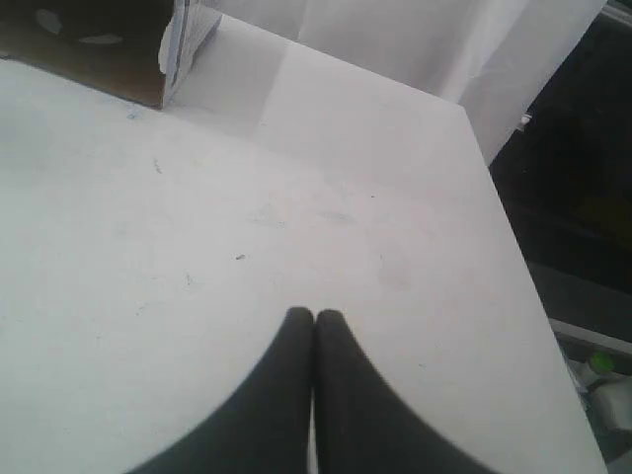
Operator: Looking at this photo, what's the depth of the box seen at (169, 58)?
Options: 173.5 cm | 83.8 cm | 40.5 cm
Robot: 40.5 cm
Operator: How far is it from the box seen at (169, 58) over to pixel (491, 76)?
Options: 107.9 cm | 55.4 cm | 28.5 cm
Robot: 55.4 cm
Operator: Judging by depth only, is pixel (136, 185) nearer to the viewer than pixel (590, 163)?
Options: No | Yes
Robot: Yes
Operator: Between pixel (482, 41) and pixel (527, 221), which is further from where the shot was taken?
Options: pixel (527, 221) | pixel (482, 41)
Robot: pixel (527, 221)
Operator: In this image, which is closer: pixel (72, 331) or pixel (491, 76)?
Options: pixel (72, 331) | pixel (491, 76)
Robot: pixel (72, 331)
Operator: Pixel (22, 287) — depth?
Options: 113.0 cm | 26.4 cm | 233.8 cm | 54.6 cm
Robot: 26.4 cm
